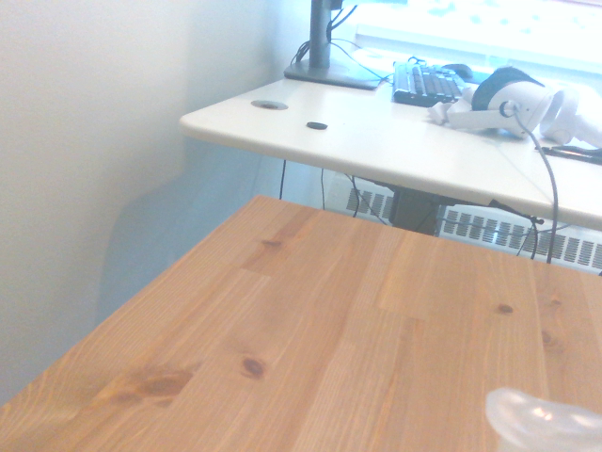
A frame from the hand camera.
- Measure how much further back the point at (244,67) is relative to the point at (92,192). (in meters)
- 0.360 m
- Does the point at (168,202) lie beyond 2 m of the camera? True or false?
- false
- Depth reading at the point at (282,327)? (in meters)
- 0.440 m
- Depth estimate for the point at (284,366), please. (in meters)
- 0.398 m
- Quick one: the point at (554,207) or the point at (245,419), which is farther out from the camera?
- the point at (554,207)
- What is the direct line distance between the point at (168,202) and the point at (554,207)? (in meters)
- 0.661 m
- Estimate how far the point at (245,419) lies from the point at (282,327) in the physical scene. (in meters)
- 0.103 m
